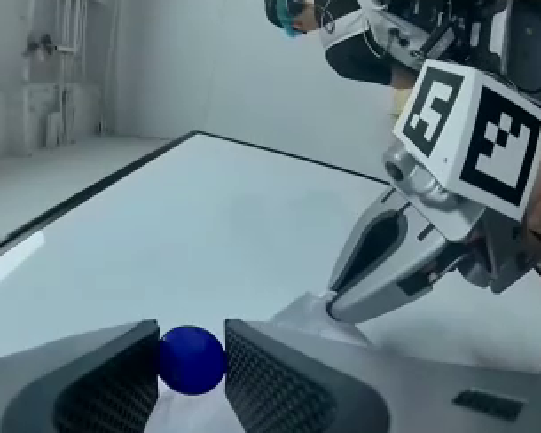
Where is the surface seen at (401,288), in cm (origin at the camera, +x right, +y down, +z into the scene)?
(9.1, 4.9, 18.6)

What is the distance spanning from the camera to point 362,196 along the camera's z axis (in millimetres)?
587

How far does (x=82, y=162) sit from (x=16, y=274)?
1.579m

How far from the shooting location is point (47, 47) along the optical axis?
37.67 inches

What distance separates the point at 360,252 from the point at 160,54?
7.697ft

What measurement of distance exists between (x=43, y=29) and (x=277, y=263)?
2.122m

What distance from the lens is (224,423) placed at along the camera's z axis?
0.151 metres

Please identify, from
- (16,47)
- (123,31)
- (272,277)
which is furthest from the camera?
(123,31)

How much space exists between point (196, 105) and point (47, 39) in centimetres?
126.6

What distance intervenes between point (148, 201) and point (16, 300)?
0.213 m

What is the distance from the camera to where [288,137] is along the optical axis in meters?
2.170

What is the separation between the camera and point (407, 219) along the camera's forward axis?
0.666 feet

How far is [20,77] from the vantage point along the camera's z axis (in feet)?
3.421

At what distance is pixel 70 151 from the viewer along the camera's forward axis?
147.6 centimetres

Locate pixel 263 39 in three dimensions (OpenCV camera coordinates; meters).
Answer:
(0.012, -1.351, 1.848)

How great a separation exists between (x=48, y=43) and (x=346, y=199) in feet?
5.492

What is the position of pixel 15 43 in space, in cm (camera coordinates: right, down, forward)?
(-149.3, -107.0, 93.9)

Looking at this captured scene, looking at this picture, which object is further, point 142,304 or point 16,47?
point 16,47

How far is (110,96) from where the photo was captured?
1928mm

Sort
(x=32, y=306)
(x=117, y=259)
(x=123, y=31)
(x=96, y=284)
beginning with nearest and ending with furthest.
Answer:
(x=32, y=306) → (x=96, y=284) → (x=117, y=259) → (x=123, y=31)

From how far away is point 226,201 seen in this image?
1.316ft

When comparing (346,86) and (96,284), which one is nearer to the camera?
(96,284)

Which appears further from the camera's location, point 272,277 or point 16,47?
point 16,47
